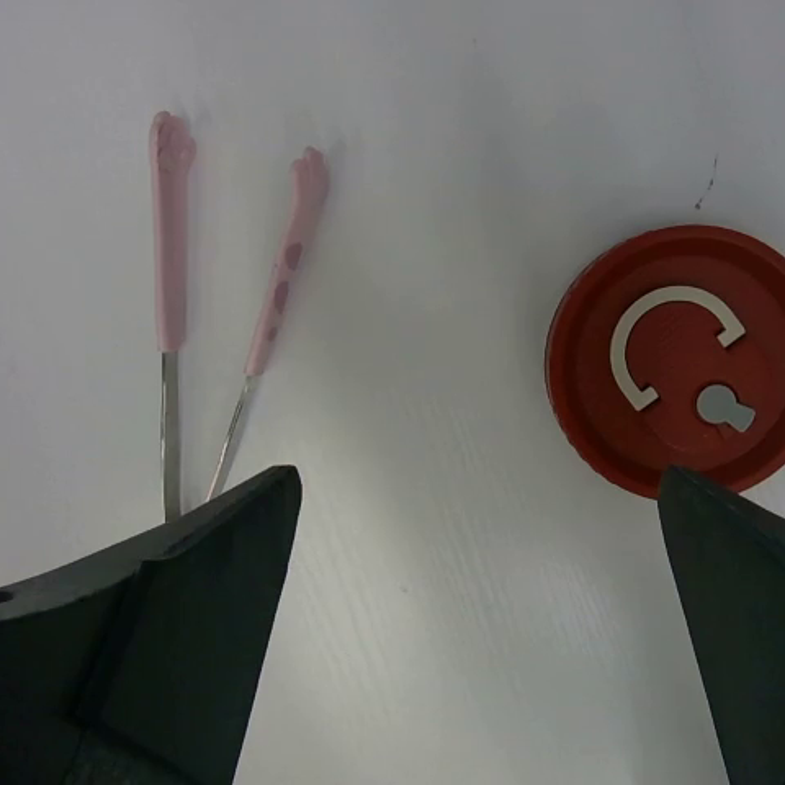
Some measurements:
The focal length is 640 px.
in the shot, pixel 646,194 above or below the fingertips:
above
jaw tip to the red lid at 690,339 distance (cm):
14.9
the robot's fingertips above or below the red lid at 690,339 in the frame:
below
